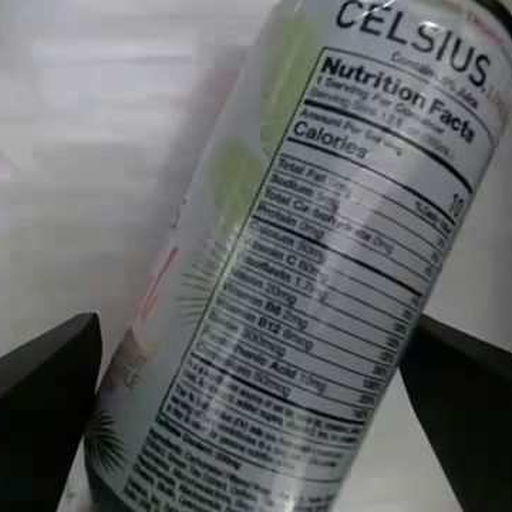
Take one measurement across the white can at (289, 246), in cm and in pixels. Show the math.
Actual size: about 4.6 cm
Endpoints: (183, 197), (422, 308)
Apparent size = sqrt((422 - 183)^2 + (308 - 197)^2) = 264 px
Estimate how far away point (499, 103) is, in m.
0.080
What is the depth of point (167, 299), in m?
0.080
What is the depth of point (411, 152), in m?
0.072
